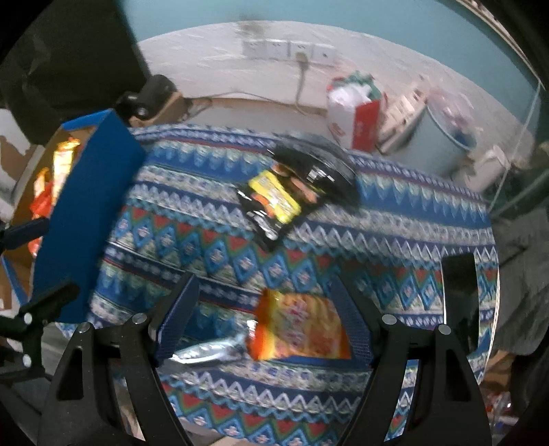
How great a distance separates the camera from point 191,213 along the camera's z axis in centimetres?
26.3

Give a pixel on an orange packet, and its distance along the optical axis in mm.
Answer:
(302, 329), 182 mm

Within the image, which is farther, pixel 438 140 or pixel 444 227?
pixel 438 140

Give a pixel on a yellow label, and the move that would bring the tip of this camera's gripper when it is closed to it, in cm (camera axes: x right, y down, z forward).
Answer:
(274, 202), offset (0.9, -5.8, 11.0)

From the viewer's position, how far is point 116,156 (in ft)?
0.79

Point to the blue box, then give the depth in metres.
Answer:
(85, 213), 0.205 metres

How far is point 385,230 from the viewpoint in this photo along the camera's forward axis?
0.24 m

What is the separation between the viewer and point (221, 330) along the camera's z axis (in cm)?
21.5

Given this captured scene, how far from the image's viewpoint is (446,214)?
0.769ft

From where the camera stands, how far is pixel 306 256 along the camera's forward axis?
24.6 centimetres

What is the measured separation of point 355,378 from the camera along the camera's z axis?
178mm

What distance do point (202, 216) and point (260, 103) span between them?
0.77 meters

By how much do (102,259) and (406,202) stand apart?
430 mm

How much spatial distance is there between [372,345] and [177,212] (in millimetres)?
260

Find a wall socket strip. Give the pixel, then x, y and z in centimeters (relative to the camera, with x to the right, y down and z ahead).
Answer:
[288, 49], at (8.0, -60.5, 55.8)

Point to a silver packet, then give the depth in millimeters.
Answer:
[209,353], 179 millimeters

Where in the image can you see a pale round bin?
[446,137]

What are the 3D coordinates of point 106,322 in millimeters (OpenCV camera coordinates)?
(-208, 132, 196)

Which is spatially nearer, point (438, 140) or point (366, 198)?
point (366, 198)

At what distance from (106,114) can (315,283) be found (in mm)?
352

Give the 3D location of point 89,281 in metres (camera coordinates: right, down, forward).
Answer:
(-0.258, 0.087, 0.221)

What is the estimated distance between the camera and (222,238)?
254 millimetres

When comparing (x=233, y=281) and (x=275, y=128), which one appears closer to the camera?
(x=233, y=281)
